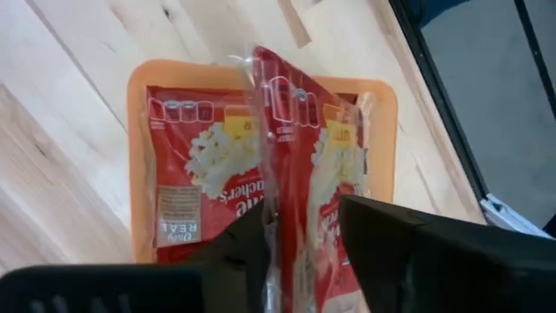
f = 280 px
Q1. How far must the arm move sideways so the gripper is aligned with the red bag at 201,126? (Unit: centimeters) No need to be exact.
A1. It's 6cm to the left.

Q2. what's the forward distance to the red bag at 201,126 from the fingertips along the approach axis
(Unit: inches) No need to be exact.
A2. Close to 3in.

